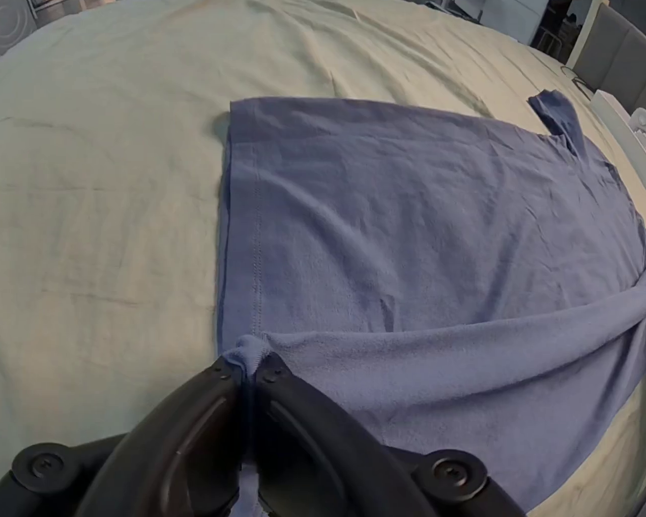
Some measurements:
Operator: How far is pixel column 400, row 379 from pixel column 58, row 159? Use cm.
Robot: 31.4
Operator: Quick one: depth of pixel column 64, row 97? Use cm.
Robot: 20.7
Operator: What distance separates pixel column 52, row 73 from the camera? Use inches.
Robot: 9.1
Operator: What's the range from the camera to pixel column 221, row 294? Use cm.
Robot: 15.1
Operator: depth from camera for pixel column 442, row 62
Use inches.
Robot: 13.7
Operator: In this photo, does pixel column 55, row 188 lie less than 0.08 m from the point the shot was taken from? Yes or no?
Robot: No
